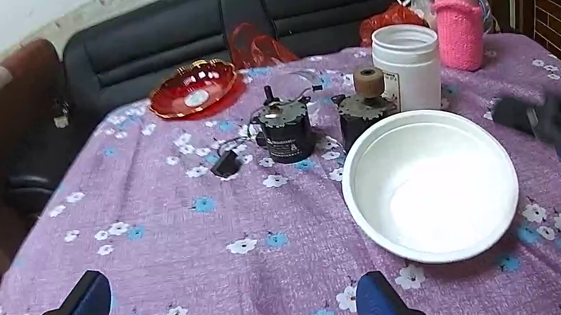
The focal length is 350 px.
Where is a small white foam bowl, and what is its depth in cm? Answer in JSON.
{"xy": [429, 184], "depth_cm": 27.9}
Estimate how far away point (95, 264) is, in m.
0.359
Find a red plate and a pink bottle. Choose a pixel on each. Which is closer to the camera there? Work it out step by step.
Red plate: at (199, 85), depth: about 62.4 cm
Pink bottle: at (460, 35), depth: about 39.7 cm
Compare the depths: 39.7 < 62.4
Answer: pink bottle
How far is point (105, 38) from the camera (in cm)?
140.3
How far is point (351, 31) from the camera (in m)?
1.229
